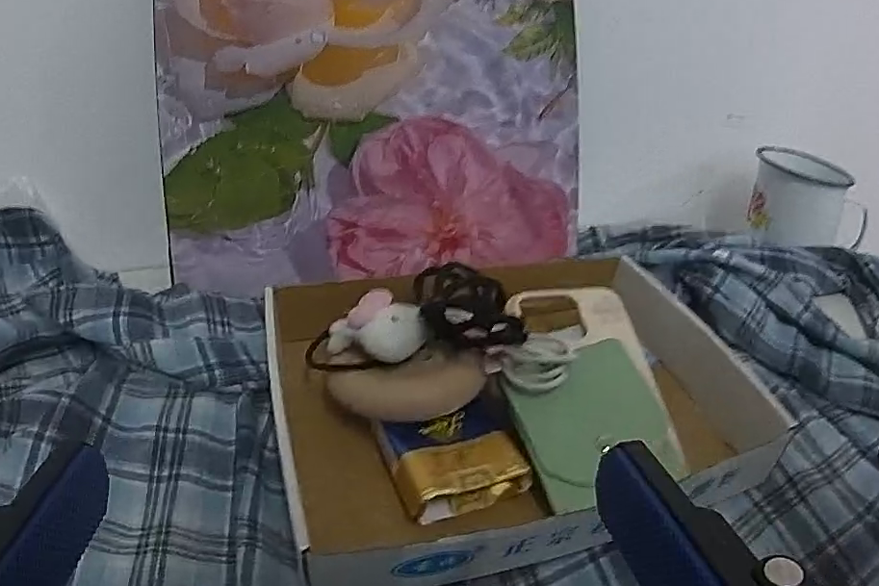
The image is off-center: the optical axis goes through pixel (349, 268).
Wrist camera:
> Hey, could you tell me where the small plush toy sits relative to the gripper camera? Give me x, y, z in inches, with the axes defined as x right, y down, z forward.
(0.5, 0.9, 10.8)
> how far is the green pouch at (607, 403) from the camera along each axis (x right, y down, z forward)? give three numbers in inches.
(4.8, 2.5, 10.2)
